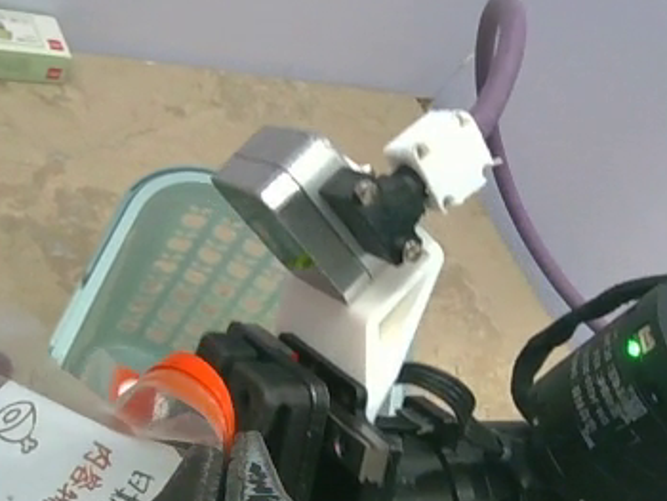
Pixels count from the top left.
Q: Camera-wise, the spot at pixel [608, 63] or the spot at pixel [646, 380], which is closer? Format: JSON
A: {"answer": "spot at pixel [646, 380]"}
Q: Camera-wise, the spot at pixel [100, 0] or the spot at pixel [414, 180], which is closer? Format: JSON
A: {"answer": "spot at pixel [414, 180]"}
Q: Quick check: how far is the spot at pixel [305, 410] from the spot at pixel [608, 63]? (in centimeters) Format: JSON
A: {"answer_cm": 83.1}
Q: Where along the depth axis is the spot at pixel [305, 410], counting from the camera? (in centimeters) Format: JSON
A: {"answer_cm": 17.6}
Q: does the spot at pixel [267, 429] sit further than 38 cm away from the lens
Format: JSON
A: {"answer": false}
